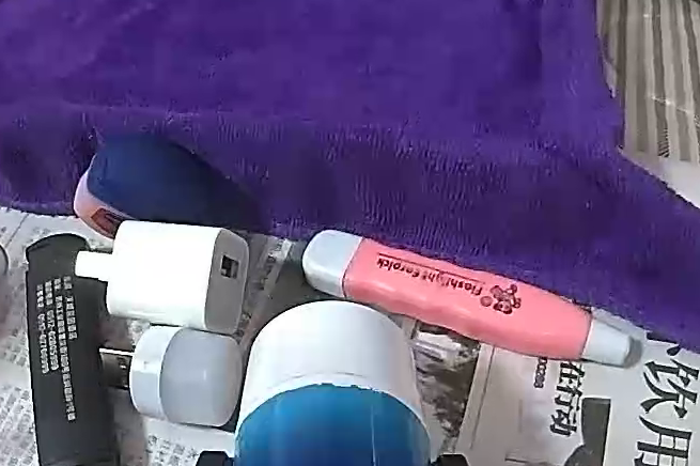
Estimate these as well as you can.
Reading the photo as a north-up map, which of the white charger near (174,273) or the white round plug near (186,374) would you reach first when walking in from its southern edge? the white round plug
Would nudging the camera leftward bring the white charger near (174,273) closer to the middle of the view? yes
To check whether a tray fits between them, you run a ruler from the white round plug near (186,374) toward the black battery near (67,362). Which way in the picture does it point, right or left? left
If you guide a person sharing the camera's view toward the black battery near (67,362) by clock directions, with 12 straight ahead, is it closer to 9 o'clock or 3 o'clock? 9 o'clock
